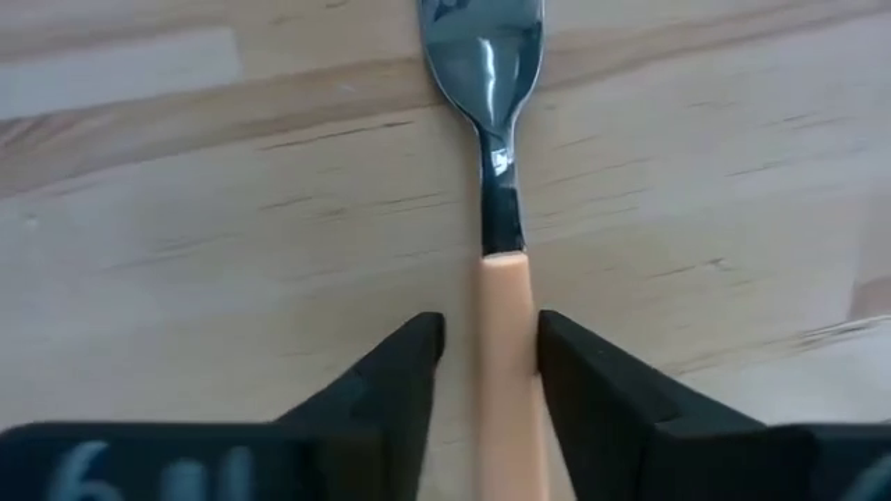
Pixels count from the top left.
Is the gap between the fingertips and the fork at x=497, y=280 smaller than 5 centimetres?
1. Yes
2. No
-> 1
